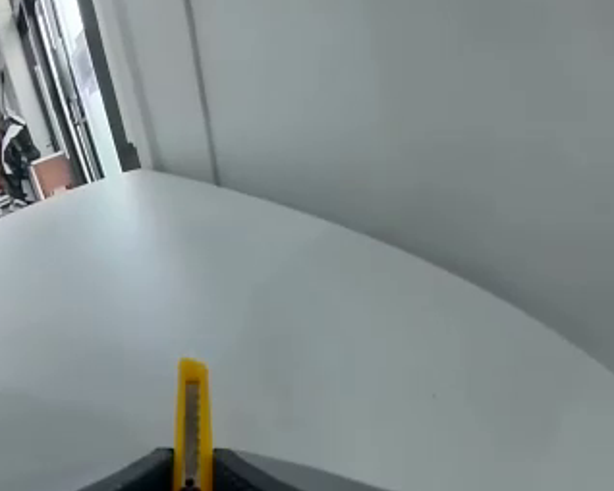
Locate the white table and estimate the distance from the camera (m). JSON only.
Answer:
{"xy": [381, 333], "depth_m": 0.199}

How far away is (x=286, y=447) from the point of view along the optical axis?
0.399 ft

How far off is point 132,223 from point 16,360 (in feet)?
0.956

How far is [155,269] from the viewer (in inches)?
10.56

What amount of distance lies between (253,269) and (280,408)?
0.146 m

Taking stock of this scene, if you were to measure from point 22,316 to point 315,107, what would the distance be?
497 millimetres

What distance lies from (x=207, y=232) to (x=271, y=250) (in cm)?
9.6

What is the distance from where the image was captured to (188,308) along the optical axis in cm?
21.3

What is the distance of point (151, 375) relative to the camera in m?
0.149

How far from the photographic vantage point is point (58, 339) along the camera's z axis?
0.548 ft

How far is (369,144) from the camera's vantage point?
43.9 cm

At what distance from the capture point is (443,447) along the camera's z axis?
128mm

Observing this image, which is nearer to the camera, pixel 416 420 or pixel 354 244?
pixel 416 420

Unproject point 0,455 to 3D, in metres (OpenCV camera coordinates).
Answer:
(-0.164, 0.117, 0.074)

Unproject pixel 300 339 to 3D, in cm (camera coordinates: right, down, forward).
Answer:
(-0.2, 6.1, 19.0)

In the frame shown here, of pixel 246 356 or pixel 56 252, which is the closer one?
pixel 246 356

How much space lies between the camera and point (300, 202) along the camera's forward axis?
0.562 m

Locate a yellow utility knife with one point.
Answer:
(192, 470)
